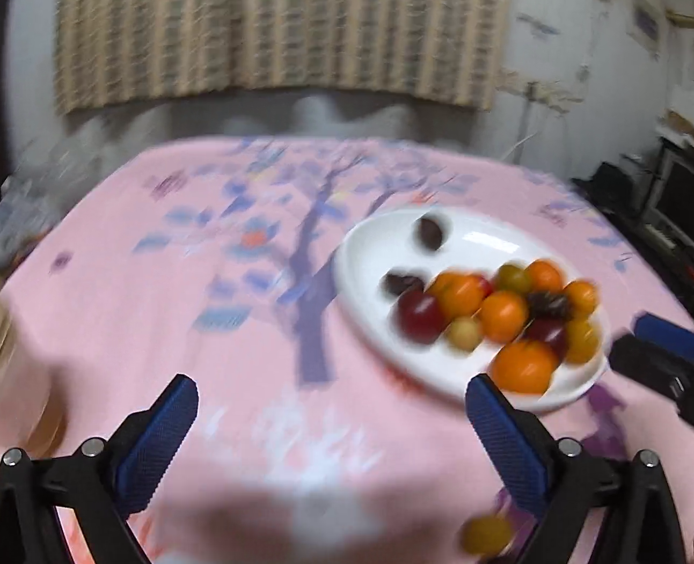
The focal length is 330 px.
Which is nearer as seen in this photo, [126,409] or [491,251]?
[126,409]

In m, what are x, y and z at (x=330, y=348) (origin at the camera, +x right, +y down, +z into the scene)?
(-0.011, 0.046, 0.226)

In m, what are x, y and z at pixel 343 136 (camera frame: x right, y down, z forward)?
(-0.008, -0.468, 0.992)

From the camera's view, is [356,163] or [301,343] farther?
[356,163]

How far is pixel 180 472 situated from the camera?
14.1cm

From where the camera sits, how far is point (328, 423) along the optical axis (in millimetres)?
183

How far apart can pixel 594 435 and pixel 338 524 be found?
19.8 cm

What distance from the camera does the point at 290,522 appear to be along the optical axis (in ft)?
0.44

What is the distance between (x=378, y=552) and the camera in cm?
12.5

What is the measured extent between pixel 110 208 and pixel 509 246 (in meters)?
0.49

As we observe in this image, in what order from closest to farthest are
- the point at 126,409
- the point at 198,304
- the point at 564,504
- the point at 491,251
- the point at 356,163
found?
1. the point at 564,504
2. the point at 126,409
3. the point at 198,304
4. the point at 491,251
5. the point at 356,163

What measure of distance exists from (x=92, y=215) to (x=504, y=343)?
0.47 metres

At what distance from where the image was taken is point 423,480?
158 millimetres

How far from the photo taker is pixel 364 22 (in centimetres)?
70.6

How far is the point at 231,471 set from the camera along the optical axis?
15.0 cm

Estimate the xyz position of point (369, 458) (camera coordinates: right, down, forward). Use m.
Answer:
(0.014, 0.099, 0.167)

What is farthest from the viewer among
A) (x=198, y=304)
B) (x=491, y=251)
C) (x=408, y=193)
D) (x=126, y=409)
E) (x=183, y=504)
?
(x=408, y=193)

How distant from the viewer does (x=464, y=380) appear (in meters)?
0.21

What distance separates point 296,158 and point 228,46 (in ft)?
1.58

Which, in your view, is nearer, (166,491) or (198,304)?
(166,491)

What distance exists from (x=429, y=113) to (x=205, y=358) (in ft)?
3.42

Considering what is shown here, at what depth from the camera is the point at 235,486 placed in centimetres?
14.3

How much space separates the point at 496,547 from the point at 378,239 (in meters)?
0.27
